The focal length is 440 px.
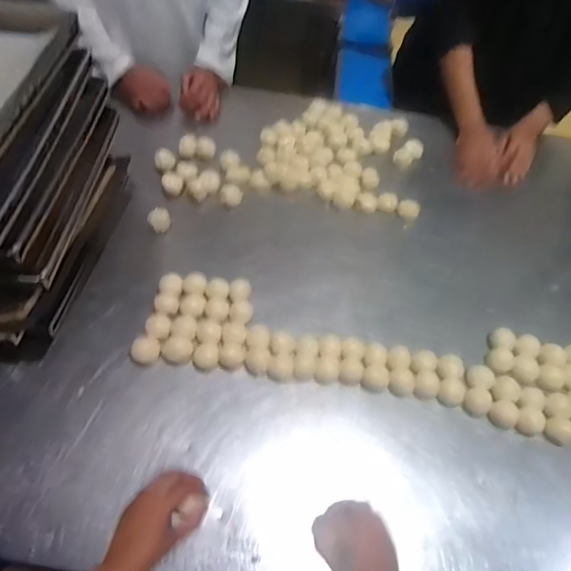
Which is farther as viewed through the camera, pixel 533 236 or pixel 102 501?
pixel 533 236

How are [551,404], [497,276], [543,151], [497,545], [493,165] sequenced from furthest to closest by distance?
[543,151]
[493,165]
[497,276]
[551,404]
[497,545]

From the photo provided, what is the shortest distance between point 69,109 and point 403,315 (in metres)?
0.644

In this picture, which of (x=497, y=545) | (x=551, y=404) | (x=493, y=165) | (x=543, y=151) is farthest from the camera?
(x=543, y=151)

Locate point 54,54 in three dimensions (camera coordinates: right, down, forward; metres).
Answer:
(-0.299, -0.299, 0.588)

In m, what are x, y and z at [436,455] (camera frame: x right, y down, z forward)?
(0.229, 0.258, 0.660)

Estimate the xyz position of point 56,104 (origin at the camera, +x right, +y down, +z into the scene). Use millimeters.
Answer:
(-309, -244, 614)

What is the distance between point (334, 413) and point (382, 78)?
1037 mm

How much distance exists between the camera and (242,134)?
114.6 cm

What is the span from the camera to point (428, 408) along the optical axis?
27.13 inches

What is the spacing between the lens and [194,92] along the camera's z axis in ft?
3.349

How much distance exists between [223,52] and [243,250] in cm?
55.4

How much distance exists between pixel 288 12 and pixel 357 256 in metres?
1.018

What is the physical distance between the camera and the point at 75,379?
2.226 feet

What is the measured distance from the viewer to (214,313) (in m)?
0.749

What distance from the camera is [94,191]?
749 mm

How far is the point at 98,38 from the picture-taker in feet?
3.412

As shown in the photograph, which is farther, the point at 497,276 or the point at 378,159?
the point at 378,159

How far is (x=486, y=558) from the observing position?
578 mm

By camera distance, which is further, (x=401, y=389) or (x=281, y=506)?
(x=401, y=389)

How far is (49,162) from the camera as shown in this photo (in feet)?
2.000

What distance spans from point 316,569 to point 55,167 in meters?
0.639

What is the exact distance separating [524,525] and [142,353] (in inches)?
24.00
